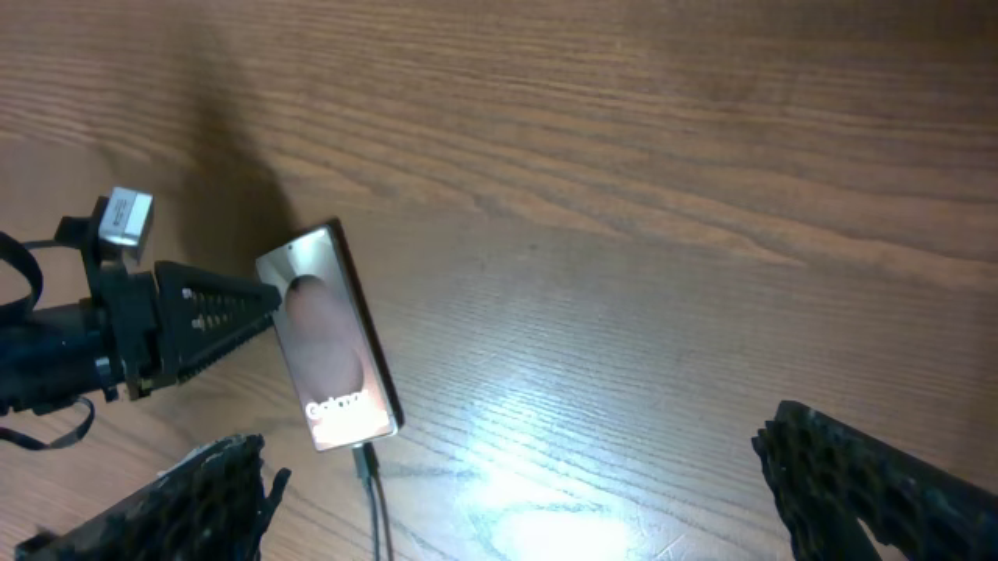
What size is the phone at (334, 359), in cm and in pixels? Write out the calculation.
Real size ≈ 15.9 cm
Edges: (296, 239), (361, 441)
Apparent size = √((361 − 296)² + (441 − 239)²) = 212 px
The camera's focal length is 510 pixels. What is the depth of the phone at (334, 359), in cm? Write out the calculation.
Depth = focal length × real size ÷ apparent size = 510 × 15.9 ÷ 212 = 38.2 cm
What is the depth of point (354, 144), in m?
0.374
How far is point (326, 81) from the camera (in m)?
0.379
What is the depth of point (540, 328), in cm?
34.0
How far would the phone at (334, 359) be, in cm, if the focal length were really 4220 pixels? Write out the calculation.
Depth = focal length × real size ÷ apparent size = 4220 × 15.9 ÷ 212 = 316.5 cm
